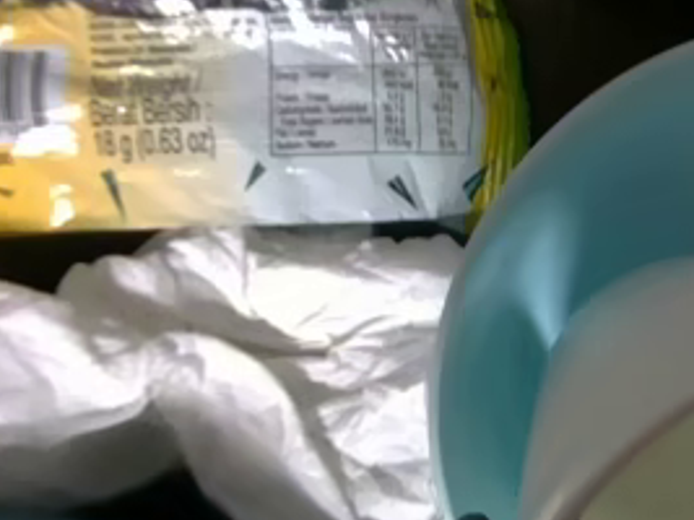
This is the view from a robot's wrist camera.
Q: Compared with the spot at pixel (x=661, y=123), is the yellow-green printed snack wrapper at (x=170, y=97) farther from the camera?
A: Yes
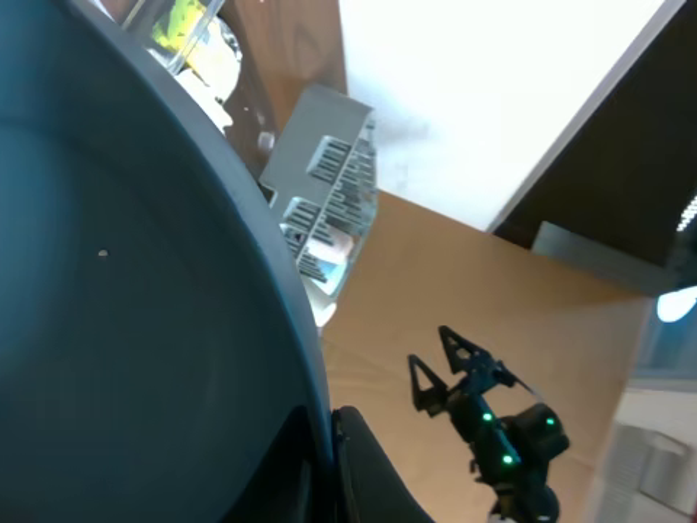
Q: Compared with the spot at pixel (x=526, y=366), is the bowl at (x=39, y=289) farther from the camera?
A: No
